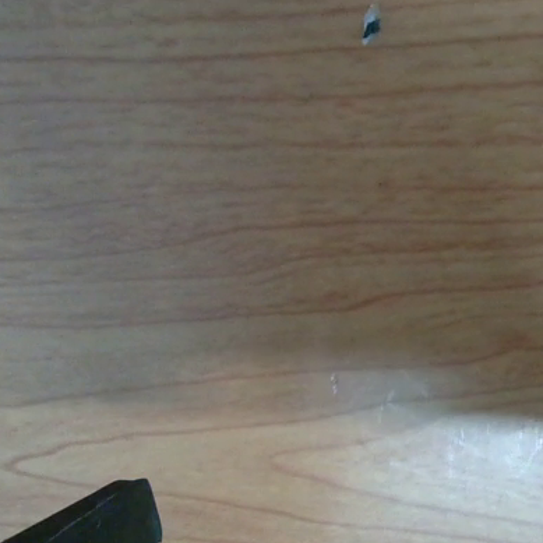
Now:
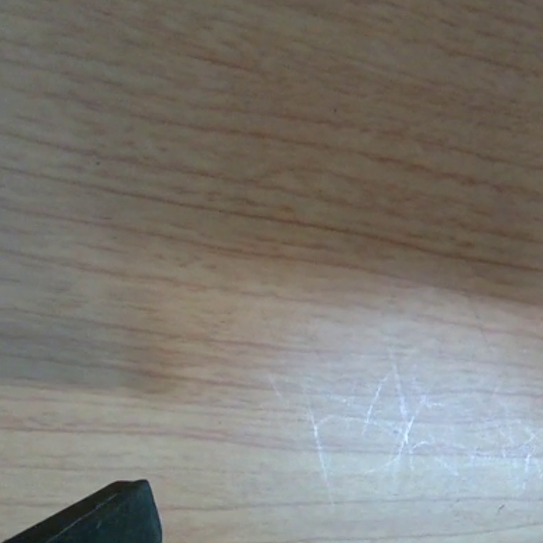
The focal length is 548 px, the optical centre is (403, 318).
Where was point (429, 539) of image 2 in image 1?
[260, 430]
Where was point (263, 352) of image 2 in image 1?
[4, 219]
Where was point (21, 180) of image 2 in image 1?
out of view
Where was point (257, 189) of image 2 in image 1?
out of view
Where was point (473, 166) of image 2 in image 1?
out of view
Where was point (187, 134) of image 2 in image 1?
out of view
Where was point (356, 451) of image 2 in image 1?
[138, 324]
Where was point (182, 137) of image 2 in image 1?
out of view
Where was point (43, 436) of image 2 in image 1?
out of view
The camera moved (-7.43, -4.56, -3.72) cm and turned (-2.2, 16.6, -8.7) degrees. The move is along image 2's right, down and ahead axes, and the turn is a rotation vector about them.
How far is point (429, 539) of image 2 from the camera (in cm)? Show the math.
In image 1: (260, 430)
Lens distortion: small
With the camera's turn undone = (260, 430) rotated by (2.2, -16.6, 8.7) degrees = (56, 383)
Disparity in x = 56 − 429 = -373 px
Pixels from centre = 56 − 403 = -347 px
Depth = (focal length × move right − pixels from centre × move ahead) / disparity = (548 × (-7.43) − (-347) × (-3.72)) / (-373) = (-4071.64 − 1290.84) / (-373) = -5362.48 / (-373) = 14.4 cm
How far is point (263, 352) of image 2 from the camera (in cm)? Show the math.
In image 1: (4, 219)
Lens distortion: too large to triangulate
Depth by eye ≈ 11.9 cm
